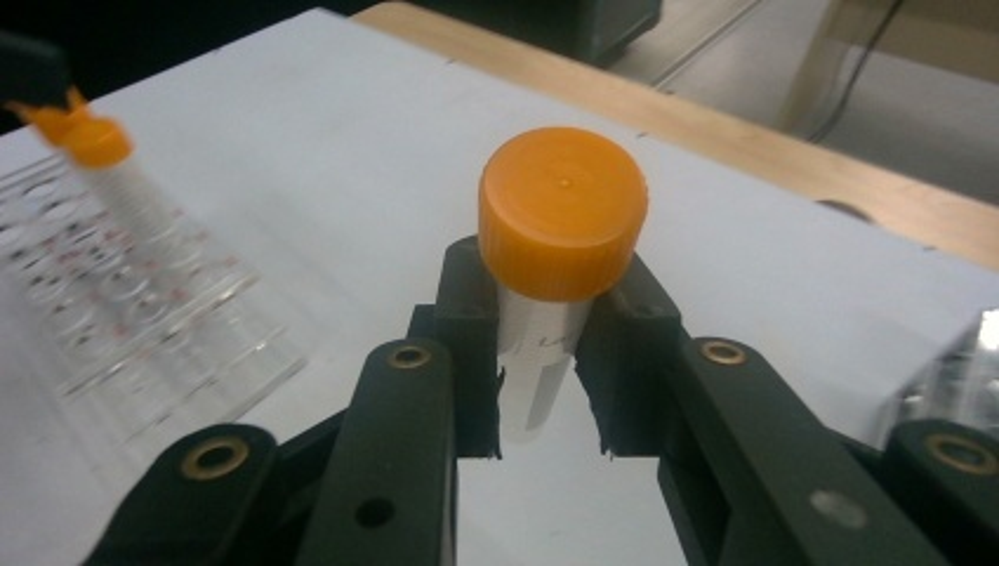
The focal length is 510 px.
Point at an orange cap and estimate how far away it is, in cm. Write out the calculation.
Position in the image: (95, 142)
Endpoints: (78, 163), (117, 125)
Apparent span = sqrt((117 - 78)^2 + (163 - 125)^2) = 54 px
True span: about 2.0 cm
Depth = focal length * true span / apparent span = 510 * 2.0 / 54 = 18.9 cm
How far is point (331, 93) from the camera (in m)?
0.447
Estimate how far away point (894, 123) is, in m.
1.624
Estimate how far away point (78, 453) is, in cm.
23.8
